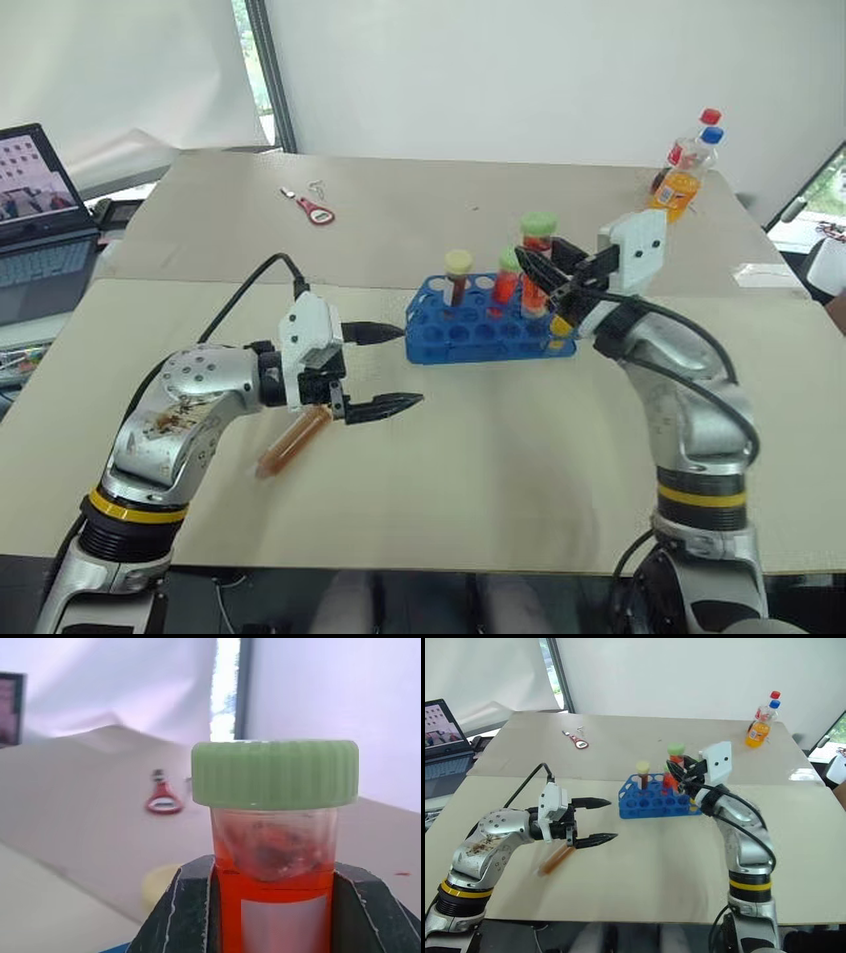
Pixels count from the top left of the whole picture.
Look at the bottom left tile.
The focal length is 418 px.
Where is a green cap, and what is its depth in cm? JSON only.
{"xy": [274, 772], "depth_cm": 7.3}
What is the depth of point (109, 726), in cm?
85.1
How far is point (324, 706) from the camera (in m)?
0.883
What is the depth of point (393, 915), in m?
0.070
